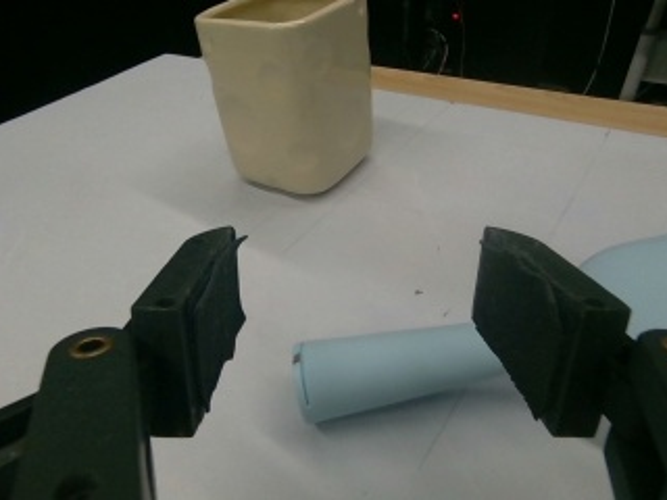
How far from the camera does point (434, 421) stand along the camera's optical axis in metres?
0.171

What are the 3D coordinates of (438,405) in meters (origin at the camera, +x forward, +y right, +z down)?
(0.176, 0.041, 0.060)

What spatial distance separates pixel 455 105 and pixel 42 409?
1.222ft

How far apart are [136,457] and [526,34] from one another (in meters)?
1.686

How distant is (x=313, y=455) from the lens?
0.166 m

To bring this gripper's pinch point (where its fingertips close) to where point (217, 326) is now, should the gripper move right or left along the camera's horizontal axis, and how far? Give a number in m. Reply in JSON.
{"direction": "left", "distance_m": 0.028}

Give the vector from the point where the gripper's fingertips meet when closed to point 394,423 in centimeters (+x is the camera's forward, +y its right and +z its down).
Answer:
(6.0, 1.7, 6.0)

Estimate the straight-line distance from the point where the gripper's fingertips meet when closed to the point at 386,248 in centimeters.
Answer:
13.8

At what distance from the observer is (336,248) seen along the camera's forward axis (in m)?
0.252

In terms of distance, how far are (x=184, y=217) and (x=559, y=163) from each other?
0.244 m

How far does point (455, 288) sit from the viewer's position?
8.72 inches

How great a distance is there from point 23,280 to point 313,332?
0.588 ft

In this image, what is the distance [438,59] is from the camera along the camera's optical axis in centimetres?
169.6

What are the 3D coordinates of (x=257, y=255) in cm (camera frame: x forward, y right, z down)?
(25.5, -4.3, 0.3)

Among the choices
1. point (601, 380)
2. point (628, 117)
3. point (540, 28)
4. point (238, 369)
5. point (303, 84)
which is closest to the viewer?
point (601, 380)

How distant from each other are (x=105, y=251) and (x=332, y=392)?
7.32 inches

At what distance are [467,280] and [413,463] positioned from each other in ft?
0.314

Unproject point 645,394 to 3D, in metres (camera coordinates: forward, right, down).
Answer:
(0.064, 0.044, 0.020)

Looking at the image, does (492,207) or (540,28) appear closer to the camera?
(492,207)

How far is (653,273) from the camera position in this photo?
0.166 metres

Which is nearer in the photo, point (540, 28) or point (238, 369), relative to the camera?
point (238, 369)

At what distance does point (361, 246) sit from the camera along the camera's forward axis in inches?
9.89

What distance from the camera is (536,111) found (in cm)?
38.6

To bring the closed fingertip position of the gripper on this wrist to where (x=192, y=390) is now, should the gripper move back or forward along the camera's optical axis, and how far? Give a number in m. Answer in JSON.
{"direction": "back", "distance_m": 0.037}

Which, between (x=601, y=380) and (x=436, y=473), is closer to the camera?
(x=601, y=380)

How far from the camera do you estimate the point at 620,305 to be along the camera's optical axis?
7.2 centimetres

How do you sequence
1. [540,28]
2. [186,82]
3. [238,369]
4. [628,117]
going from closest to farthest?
[238,369]
[628,117]
[186,82]
[540,28]
